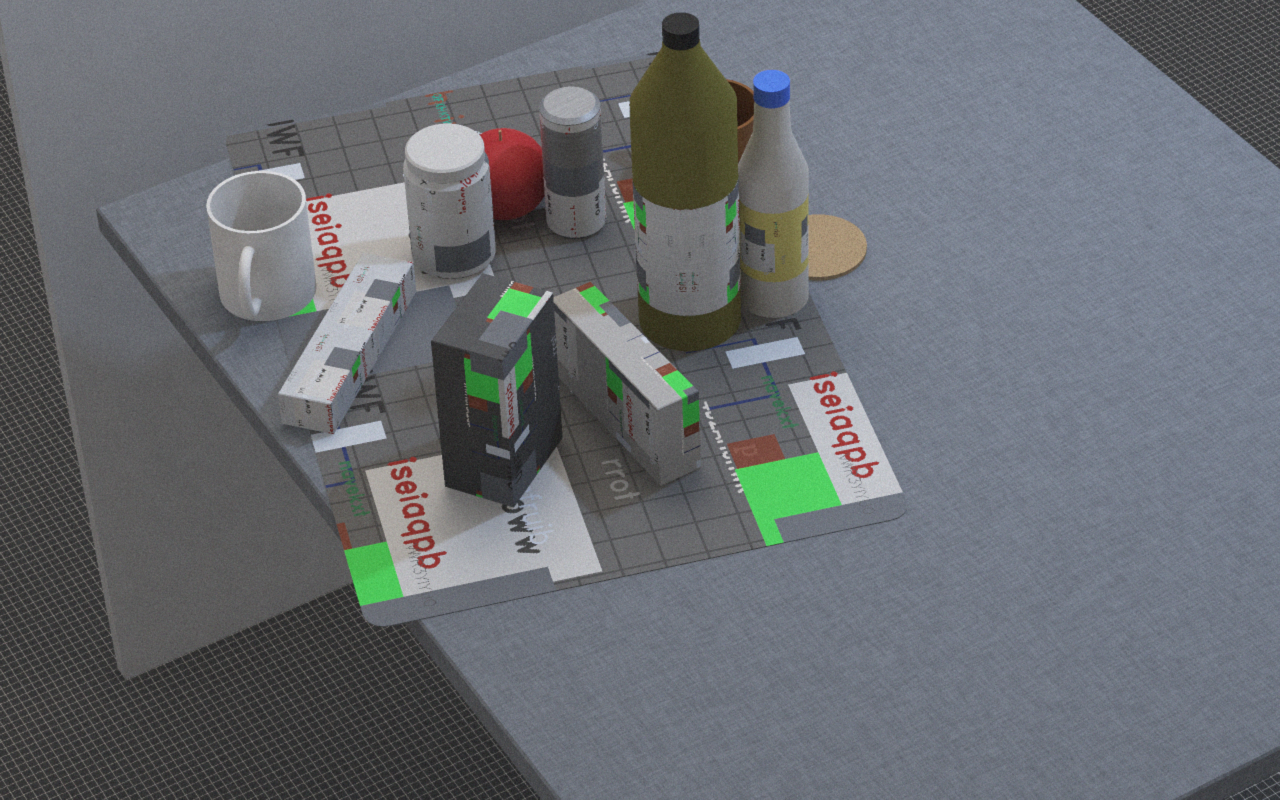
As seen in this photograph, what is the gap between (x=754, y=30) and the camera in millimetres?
3361

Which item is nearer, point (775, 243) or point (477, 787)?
point (775, 243)

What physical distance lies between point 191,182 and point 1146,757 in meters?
1.07

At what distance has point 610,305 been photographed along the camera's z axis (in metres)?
2.94

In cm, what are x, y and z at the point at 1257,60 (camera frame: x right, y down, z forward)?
(78.6, -43.2, 452.4)

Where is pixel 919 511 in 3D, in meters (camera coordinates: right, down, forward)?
(0.226, 0.090, 2.869)

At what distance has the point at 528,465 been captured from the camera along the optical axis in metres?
2.89

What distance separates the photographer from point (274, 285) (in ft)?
9.99

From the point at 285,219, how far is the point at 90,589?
919mm

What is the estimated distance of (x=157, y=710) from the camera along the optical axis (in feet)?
12.30

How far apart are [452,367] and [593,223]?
0.36 m

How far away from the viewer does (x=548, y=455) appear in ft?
9.60

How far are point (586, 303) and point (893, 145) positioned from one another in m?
0.42

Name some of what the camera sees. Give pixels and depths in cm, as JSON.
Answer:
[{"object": "box", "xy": [347, 343], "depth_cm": 299.1}]

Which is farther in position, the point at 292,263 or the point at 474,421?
the point at 292,263

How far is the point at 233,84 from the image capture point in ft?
11.12

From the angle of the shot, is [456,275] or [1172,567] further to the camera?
[456,275]

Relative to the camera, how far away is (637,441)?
9.530 feet
